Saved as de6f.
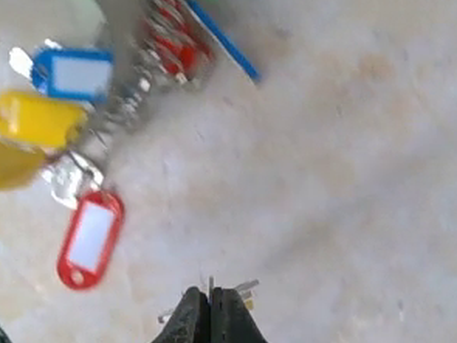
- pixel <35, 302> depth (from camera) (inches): 11.1
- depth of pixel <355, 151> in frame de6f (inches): 10.5
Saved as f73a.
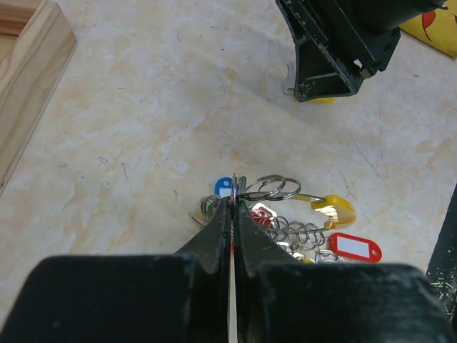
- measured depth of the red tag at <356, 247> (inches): 10.0
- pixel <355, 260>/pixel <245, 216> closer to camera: pixel <355, 260>
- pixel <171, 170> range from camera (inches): 10.8
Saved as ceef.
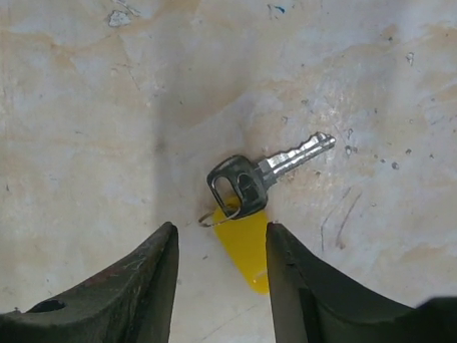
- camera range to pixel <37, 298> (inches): 6.9
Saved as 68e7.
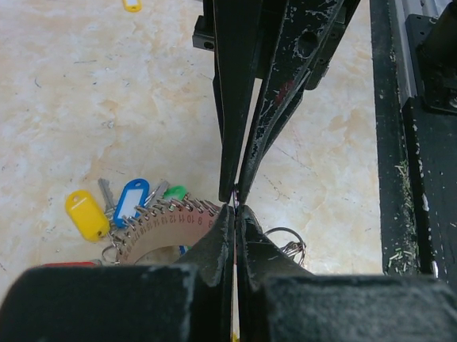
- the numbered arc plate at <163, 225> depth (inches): 8.0
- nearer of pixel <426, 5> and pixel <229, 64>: pixel <229, 64>
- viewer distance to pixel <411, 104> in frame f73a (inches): 13.1
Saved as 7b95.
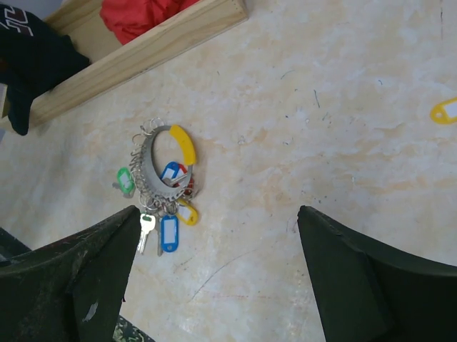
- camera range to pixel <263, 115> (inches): 13.7
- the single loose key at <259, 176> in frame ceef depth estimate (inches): 6.3
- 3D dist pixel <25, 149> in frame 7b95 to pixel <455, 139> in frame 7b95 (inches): 29.2
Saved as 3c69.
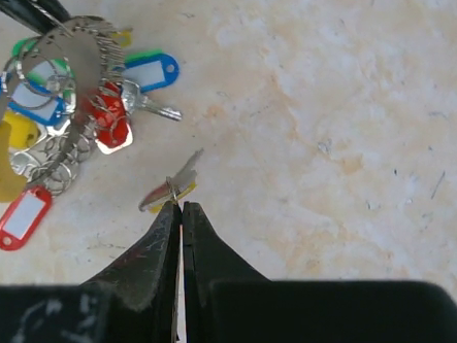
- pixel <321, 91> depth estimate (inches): 12.1
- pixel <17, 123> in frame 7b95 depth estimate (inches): 21.8
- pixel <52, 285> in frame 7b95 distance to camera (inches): 2.8
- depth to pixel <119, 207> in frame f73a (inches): 10.1
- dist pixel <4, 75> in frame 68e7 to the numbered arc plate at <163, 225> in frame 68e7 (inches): 10.7
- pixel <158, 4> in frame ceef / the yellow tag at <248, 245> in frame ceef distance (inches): 4.0
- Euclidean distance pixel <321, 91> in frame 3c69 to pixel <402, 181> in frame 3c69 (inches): 3.8
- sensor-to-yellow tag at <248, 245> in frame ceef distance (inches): 6.6
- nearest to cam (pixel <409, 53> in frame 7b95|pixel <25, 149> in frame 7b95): pixel <409, 53> in frame 7b95
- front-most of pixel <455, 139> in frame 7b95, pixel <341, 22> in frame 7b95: pixel <455, 139> in frame 7b95
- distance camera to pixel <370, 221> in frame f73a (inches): 10.5
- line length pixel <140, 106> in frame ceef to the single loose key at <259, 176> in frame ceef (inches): 2.1
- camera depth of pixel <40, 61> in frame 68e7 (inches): 13.7
